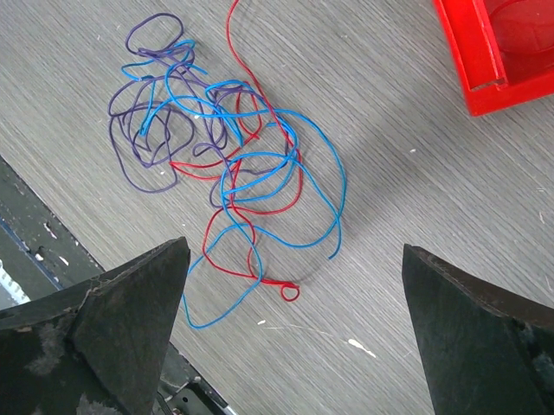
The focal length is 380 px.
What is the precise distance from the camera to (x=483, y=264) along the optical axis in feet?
0.848

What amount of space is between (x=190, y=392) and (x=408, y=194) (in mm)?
286

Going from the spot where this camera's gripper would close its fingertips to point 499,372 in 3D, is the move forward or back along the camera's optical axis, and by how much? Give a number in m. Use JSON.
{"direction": "back", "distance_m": 0.074}

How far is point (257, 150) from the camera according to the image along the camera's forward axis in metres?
0.301

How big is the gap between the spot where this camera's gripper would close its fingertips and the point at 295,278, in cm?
17.0

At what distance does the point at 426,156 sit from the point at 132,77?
0.775 ft

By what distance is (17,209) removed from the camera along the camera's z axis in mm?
413

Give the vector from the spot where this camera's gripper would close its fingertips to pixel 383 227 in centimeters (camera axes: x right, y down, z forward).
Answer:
(7.4, -0.2, 12.9)

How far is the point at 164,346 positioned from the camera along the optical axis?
13.2 centimetres

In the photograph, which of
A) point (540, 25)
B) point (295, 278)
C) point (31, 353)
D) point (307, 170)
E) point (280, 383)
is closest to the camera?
point (31, 353)

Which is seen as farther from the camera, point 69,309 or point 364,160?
point 364,160

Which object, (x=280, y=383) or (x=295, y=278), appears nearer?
(x=295, y=278)

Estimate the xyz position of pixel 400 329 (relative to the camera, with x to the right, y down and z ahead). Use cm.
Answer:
(9.8, 9.7, 29.1)

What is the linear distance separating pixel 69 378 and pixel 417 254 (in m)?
0.107

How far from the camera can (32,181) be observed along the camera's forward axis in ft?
1.301

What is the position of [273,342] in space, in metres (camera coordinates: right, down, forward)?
(-0.002, 0.121, 0.335)

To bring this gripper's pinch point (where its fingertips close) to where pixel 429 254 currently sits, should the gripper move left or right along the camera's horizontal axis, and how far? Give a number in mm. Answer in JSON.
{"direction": "right", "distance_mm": 47}

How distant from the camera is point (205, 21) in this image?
0.294 metres

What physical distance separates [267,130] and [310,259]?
0.110 metres

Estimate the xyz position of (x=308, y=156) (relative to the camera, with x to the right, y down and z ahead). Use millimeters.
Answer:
(25, -40, 288)

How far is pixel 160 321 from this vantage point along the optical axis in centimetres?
12.5

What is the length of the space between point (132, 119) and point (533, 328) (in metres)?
0.339

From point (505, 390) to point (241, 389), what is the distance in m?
0.328

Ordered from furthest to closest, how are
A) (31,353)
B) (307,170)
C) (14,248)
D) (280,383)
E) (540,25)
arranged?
(14,248)
(280,383)
(307,170)
(540,25)
(31,353)

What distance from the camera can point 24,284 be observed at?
0.430m

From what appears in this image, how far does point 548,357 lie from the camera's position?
0.197ft

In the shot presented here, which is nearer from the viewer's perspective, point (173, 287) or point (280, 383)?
point (173, 287)
